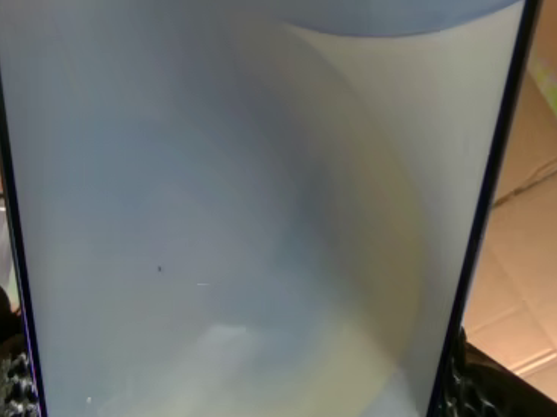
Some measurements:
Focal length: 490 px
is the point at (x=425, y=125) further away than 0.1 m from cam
No
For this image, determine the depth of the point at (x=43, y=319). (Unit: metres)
0.083 m
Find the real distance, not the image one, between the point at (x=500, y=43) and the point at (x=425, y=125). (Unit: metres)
0.015 m
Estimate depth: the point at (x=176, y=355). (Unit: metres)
0.088 m
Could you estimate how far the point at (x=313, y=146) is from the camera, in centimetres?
7.5 cm
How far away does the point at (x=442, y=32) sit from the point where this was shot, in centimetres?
6.9 cm
